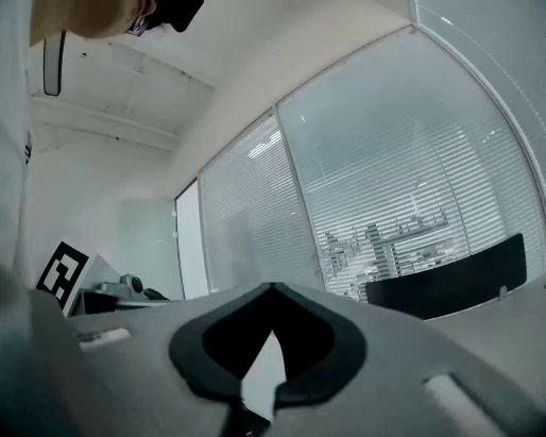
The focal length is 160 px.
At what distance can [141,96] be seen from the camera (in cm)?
164.8

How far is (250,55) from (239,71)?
0.864 ft

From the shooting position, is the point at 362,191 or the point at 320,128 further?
the point at 320,128

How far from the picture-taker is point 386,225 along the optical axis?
0.69 metres

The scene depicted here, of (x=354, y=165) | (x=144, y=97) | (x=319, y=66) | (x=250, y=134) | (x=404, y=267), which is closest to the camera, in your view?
(x=404, y=267)

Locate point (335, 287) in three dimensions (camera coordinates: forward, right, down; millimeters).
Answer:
(821, 335, 381)

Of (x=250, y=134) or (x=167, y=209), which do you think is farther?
(x=167, y=209)

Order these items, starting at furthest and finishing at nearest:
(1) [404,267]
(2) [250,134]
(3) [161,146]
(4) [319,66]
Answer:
(3) [161,146] → (2) [250,134] → (4) [319,66] → (1) [404,267]

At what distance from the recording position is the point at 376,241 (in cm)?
71.4

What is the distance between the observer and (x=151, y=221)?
6.763ft

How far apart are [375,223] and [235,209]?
1052 millimetres

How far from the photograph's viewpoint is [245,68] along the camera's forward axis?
1448 mm

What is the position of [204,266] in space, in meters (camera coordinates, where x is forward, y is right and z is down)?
(1.603, -0.715, 0.512)

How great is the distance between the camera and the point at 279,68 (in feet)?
3.71

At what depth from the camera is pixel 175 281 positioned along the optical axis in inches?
79.86

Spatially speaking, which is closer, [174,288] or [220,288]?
[220,288]

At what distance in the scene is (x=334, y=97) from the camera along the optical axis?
84.1 cm

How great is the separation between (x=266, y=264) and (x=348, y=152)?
35.18 inches

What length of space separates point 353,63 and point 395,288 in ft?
4.53

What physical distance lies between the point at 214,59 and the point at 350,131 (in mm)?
2171

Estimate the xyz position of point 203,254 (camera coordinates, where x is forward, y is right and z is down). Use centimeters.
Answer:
(161.9, -73.1, 39.2)

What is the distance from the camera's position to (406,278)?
0.57 m

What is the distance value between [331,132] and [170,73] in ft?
8.15
